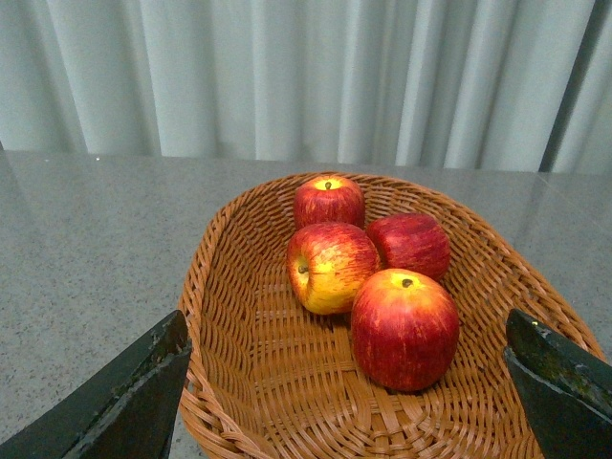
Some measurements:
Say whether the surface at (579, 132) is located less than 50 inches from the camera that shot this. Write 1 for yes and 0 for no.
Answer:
1
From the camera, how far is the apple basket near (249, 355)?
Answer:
Its depth is about 10.3 inches.
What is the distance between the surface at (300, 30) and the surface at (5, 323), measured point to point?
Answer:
They're about 20.7 inches apart.
